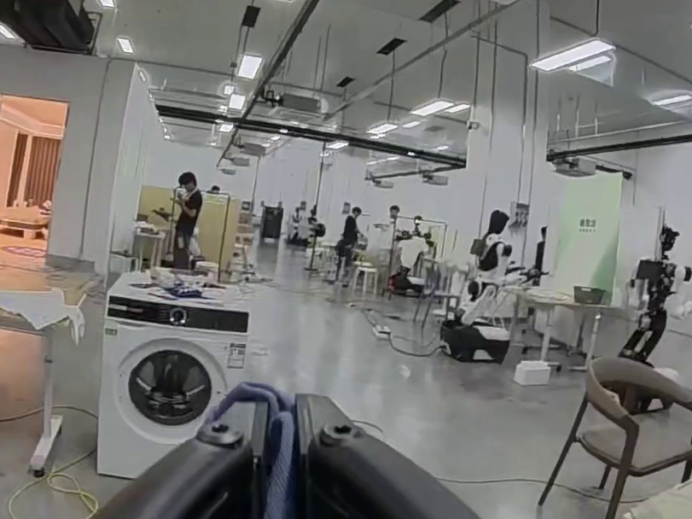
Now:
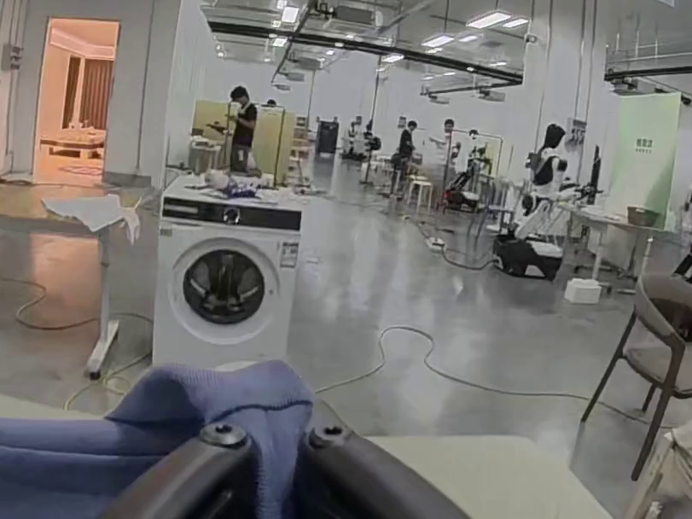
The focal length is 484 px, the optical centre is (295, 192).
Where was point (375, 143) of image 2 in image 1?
[319, 229]
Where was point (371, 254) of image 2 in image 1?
[316, 342]
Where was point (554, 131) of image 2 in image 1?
[497, 217]
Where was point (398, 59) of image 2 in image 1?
[342, 145]
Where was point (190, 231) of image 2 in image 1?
[136, 331]
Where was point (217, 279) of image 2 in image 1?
[162, 377]
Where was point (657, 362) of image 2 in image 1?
[611, 443]
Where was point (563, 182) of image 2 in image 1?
[508, 266]
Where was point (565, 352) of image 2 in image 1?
[518, 435]
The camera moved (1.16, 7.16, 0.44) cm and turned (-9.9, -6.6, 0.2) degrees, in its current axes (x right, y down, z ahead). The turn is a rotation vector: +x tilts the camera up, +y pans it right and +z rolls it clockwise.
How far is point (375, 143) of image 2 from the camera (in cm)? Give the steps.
Same point in image 1: (319, 229)
Lens distortion: small
Without the rotation = (319, 229) rotated by (9.9, 6.6, -0.2) degrees = (376, 145)
Disparity in y = 145 - 143 = 2 px, too small to triangulate
Depth ≈ 803.7 cm
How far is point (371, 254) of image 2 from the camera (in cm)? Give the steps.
Same point in image 1: (316, 342)
Lens distortion: small
Without the rotation = (316, 342) rotated by (9.9, 6.6, -0.2) degrees = (371, 255)
Disparity in y = 255 - 254 = 1 px, too small to triangulate
Depth ≈ 488.8 cm
